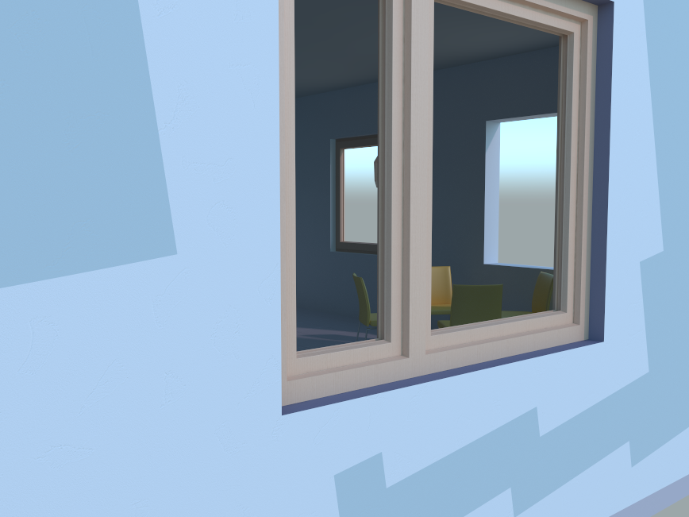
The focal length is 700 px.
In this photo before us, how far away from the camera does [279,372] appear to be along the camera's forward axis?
1723mm

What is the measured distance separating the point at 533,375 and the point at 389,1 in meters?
1.30

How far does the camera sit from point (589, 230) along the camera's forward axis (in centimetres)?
267

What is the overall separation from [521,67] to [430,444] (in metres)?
4.52

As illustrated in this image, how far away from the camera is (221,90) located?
1581 mm

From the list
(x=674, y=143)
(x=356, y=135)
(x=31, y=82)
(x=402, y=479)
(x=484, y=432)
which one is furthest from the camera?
(x=356, y=135)

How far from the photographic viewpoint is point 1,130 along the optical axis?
131 centimetres

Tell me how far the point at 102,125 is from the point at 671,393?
8.70 ft

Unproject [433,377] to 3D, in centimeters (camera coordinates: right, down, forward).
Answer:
(27, 36, 211)

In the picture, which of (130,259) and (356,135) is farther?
(356,135)

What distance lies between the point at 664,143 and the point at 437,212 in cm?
384

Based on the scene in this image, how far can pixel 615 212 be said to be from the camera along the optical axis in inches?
105

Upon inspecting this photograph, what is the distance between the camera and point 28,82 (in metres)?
1.33

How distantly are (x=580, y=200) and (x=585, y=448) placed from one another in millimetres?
933

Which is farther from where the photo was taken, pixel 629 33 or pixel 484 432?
pixel 629 33

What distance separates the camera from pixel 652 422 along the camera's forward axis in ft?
9.67

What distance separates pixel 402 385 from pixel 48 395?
0.99 meters

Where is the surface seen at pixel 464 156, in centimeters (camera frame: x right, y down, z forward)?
(110, -93, 639)

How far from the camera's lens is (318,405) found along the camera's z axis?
1823 millimetres

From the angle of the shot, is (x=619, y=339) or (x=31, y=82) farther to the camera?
(x=619, y=339)

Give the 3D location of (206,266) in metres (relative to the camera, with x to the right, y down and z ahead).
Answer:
(-0.31, 0.02, 1.58)

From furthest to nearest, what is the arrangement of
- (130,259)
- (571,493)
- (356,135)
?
(356,135) → (571,493) → (130,259)

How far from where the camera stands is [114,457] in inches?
58.0
